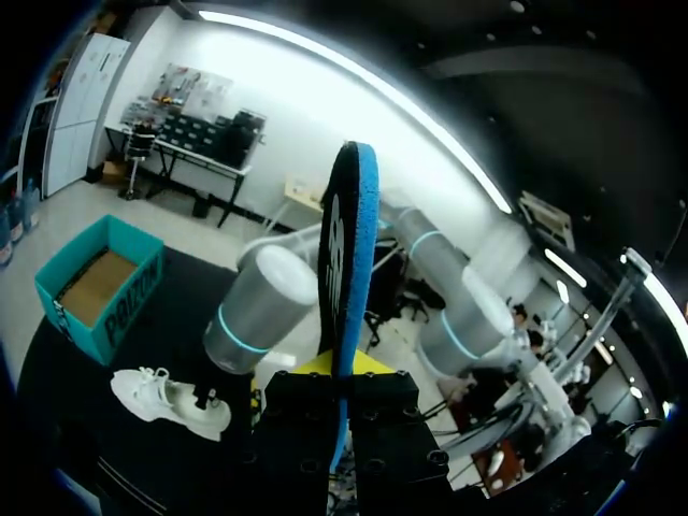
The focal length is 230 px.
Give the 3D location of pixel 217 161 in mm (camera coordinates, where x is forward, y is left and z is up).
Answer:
(2066, 1421, 1142)

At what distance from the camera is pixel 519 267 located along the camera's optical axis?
4567 mm

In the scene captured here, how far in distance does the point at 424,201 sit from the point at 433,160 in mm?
690

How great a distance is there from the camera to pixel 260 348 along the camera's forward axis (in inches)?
10.58

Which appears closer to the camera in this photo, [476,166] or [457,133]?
[457,133]

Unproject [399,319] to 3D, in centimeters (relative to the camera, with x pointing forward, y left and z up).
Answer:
(306.2, -76.4, -78.4)

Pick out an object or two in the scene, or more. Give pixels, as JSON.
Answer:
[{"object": "teal box", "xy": [98, 284]}, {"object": "insole", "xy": [346, 259]}]

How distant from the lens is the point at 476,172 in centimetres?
300.8

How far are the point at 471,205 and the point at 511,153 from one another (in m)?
1.302

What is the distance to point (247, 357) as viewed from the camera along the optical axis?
0.890 feet

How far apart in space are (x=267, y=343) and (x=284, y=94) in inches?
115.52

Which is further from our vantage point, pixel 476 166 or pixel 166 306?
pixel 476 166

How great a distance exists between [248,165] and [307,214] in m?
1.120

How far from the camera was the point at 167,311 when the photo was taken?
53.5 cm

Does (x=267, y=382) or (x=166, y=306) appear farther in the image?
(x=267, y=382)

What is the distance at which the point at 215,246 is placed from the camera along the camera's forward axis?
2.175 meters

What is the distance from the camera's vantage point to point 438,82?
2.143 metres

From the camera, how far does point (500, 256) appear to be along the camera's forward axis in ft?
13.643
